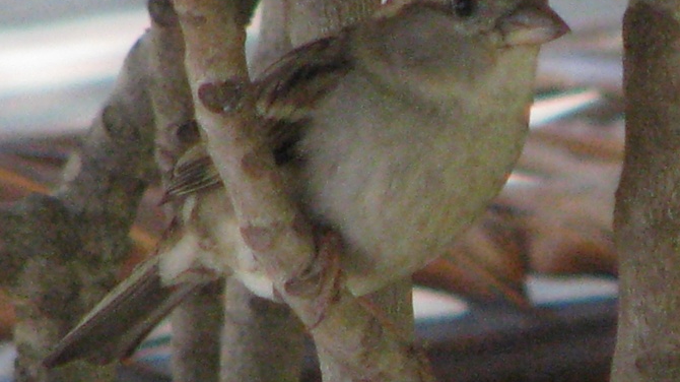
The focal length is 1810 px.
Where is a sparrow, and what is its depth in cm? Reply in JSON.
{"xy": [361, 145], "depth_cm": 40.4}
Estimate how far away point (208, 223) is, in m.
0.439
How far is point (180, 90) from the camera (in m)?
0.428
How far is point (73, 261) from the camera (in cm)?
45.3
